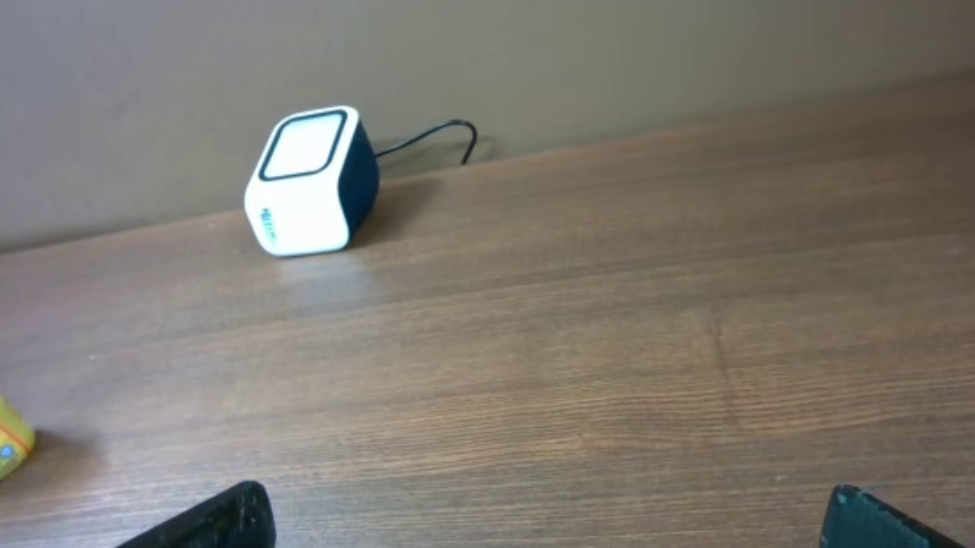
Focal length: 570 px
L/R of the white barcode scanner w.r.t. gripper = left
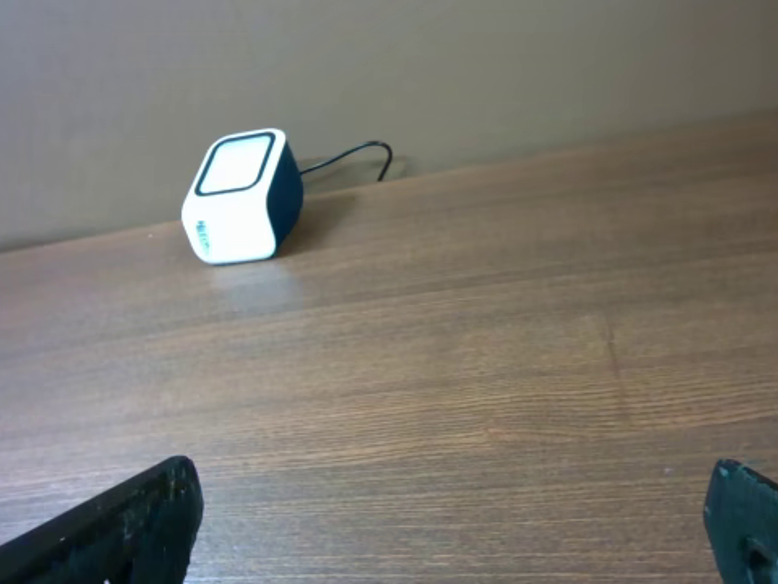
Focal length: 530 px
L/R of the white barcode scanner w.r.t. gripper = left
